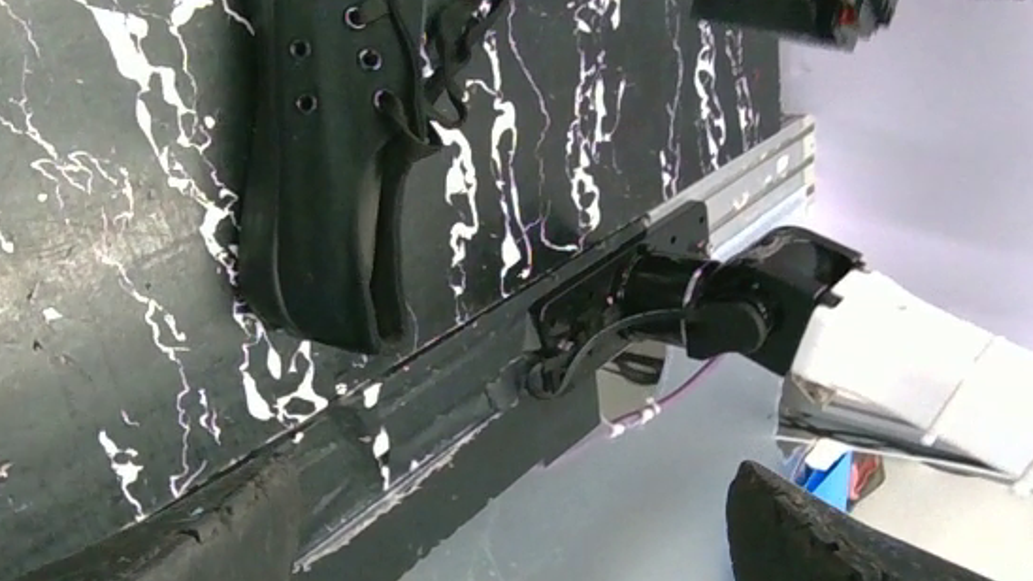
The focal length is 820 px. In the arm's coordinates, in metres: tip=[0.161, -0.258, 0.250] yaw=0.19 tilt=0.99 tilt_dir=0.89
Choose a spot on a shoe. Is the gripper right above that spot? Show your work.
Shoe: at (351, 102)
Spot straight below the gripper: (29, 284)
Error right in the image ≈ 0.107 m
Error up in the image ≈ 0.063 m
Image right, in the arm's axes = (cos(yaw), sin(yaw)) = (cos(0.19), sin(0.19)) = (0.982, 0.189)
Image up, in the arm's axes = (-sin(yaw), cos(yaw)) = (-0.189, 0.982)
Move = error right × image right + error up × image up = 0.107 × (0.982, 0.189) + 0.063 × (-0.189, 0.982) = (0.093, 0.082) m
Target = tip + move = (0.161, -0.258) + (0.093, 0.082) = (0.254, -0.176) m
Length of the move = √(0.093² + 0.082²) = 0.124 m
Lined up (within 0.02 m)? 0.124 ≥ 0.02, so no
